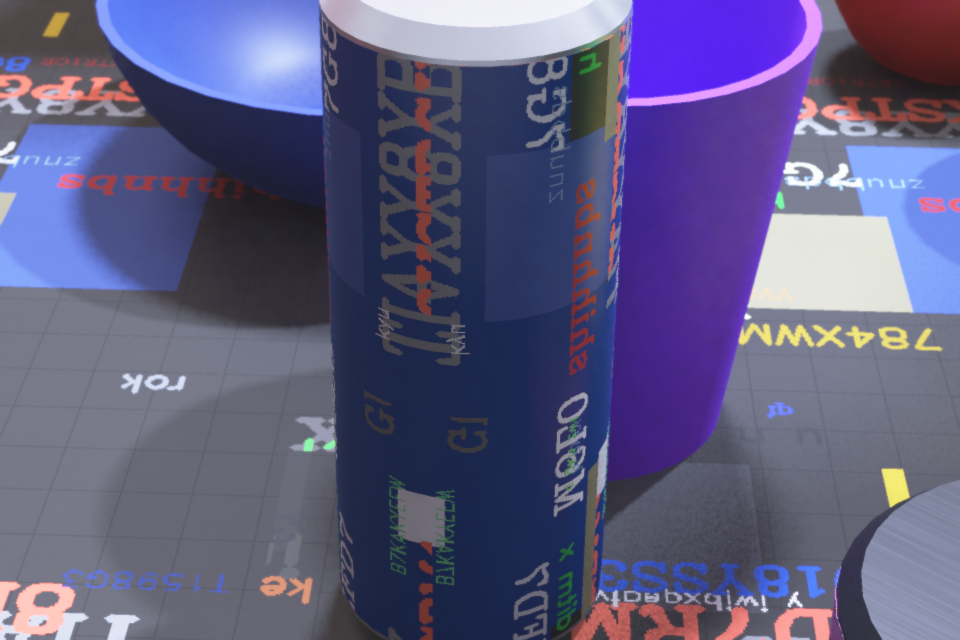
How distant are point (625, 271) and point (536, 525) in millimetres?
60

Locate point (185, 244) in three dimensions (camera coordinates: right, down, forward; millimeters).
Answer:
(-78, -20, 518)

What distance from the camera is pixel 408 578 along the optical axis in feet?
1.210

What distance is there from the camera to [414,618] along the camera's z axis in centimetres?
37.4

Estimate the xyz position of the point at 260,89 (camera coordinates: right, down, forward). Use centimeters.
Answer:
(-6.5, -6.8, 58.0)

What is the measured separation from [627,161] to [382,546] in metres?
0.087

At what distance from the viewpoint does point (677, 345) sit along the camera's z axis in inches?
16.20

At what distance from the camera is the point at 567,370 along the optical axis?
348 mm

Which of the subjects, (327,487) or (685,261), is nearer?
(685,261)

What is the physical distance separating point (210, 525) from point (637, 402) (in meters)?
0.095

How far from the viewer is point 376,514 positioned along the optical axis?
366 mm

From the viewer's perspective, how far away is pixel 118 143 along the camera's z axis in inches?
22.32

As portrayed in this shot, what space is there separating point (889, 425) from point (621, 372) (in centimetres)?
7.7

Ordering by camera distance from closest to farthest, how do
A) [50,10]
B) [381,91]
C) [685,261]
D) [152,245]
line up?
[381,91]
[685,261]
[152,245]
[50,10]

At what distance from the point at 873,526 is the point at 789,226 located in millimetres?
176

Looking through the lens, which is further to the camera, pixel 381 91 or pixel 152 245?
pixel 152 245

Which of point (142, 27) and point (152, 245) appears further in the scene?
point (142, 27)

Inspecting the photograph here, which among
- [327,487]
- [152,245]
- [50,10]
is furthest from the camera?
[50,10]

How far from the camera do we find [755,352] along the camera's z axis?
47.7cm

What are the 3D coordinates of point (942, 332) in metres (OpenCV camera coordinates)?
(0.115, 0.003, 0.485)

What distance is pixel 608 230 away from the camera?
342 millimetres

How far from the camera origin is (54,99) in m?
0.591

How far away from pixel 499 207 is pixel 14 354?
0.625ft
